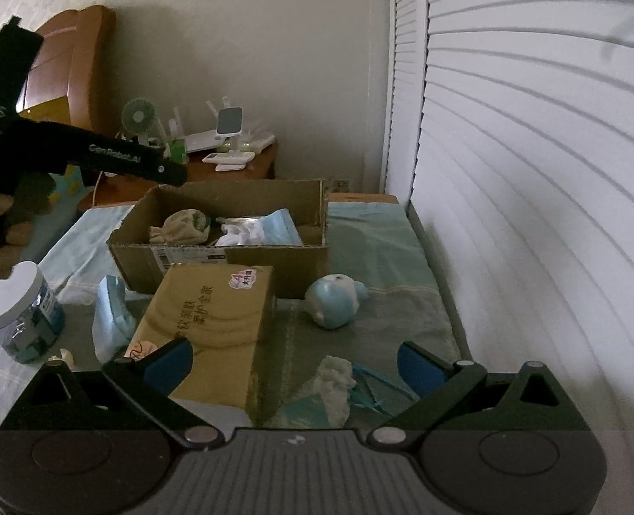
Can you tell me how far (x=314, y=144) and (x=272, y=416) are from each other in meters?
0.885

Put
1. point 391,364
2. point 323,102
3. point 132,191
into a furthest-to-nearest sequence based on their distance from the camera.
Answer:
point 323,102
point 132,191
point 391,364

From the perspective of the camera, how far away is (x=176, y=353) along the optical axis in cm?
11.0

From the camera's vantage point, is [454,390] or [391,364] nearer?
[454,390]

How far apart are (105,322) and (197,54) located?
0.874 metres

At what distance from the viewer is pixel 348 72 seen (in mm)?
818

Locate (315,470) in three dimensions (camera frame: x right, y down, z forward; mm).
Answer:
(0, 34, 43)

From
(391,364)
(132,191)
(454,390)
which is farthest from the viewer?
(132,191)

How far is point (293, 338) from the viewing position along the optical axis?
27.1 cm

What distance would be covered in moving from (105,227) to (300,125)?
672mm

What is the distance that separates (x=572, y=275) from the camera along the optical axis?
0.139 metres

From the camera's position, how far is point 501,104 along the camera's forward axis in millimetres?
209

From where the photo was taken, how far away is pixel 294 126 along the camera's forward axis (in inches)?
36.38

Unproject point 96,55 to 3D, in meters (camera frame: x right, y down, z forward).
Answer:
(-0.631, -0.603, 0.619)

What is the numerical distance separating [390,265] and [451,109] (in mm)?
198

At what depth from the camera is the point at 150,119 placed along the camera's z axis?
0.696 m

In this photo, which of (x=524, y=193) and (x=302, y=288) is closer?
(x=524, y=193)

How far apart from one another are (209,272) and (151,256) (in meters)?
0.078

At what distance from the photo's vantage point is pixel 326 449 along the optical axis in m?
0.049

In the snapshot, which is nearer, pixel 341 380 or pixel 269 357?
pixel 341 380

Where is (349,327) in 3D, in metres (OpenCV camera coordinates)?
(0.029, 0.061, 0.276)

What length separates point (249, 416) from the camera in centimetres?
16.9

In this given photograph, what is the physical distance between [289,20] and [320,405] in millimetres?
938
